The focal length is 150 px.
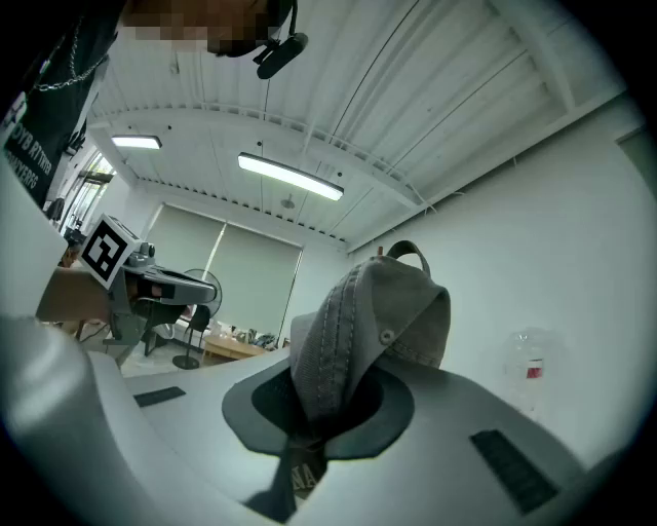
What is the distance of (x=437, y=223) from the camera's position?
1561mm

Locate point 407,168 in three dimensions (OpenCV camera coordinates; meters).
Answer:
(0.872, -1.054, 1.442)

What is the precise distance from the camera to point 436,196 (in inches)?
56.97

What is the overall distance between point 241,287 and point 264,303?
0.534m

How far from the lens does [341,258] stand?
11.352ft

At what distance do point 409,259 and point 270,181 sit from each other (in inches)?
87.42

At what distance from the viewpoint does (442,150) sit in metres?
1.097

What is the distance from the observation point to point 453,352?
98.4cm

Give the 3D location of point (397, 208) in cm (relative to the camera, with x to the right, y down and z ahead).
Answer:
(99.4, -80.5, 202.3)

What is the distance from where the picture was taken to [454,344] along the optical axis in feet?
3.302

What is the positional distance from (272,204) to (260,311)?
6.558ft

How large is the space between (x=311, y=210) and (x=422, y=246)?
181.2 cm

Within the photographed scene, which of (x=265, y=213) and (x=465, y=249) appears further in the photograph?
(x=265, y=213)

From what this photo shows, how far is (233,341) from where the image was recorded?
7.326 feet

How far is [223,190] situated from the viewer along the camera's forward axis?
2369mm

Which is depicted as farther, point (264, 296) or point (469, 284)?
point (264, 296)

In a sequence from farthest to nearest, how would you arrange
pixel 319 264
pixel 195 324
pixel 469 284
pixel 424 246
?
1. pixel 319 264
2. pixel 195 324
3. pixel 424 246
4. pixel 469 284

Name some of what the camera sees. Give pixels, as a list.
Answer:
- crumpled grey fabric cap [361,327]
